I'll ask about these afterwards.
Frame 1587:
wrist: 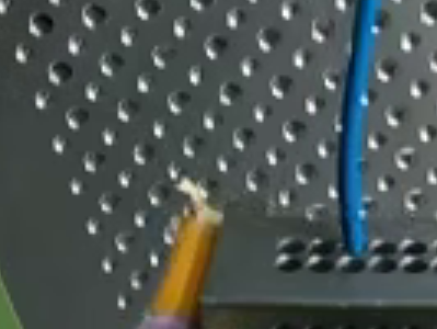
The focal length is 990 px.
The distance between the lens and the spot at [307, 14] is thirty-five centimetres.
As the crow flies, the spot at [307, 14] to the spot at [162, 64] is six centimetres.
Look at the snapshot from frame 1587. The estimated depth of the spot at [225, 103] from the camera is thirty-eight centimetres.
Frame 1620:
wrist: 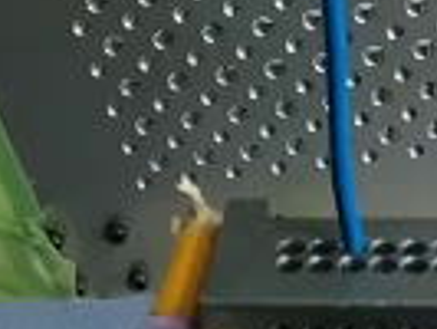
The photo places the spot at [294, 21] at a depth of thirty-eight centimetres.
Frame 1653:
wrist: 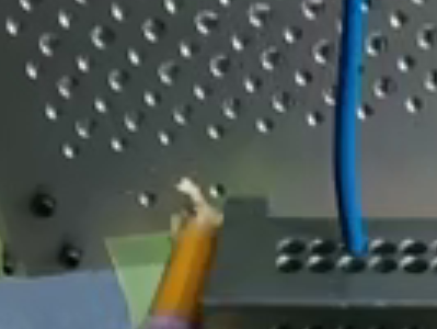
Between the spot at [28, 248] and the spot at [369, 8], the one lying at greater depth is the spot at [28, 248].
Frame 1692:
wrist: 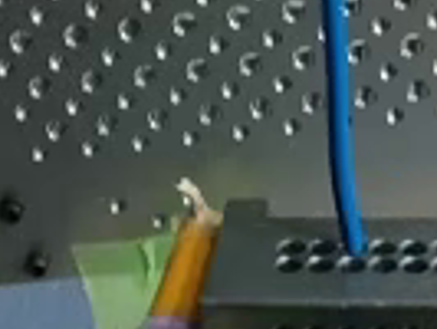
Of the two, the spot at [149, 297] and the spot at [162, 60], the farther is the spot at [149, 297].
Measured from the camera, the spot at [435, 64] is thirty-six centimetres away.
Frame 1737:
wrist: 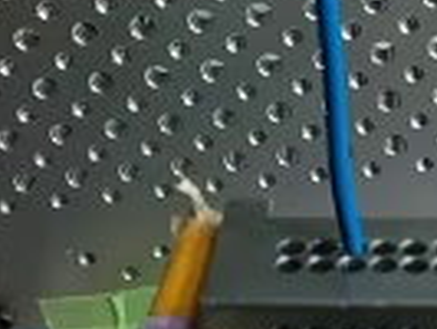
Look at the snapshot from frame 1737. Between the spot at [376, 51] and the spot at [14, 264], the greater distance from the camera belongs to the spot at [14, 264].
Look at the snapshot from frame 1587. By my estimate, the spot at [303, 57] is thirty-six centimetres from the camera.
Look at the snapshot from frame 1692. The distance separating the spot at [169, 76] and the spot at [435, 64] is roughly ten centimetres.
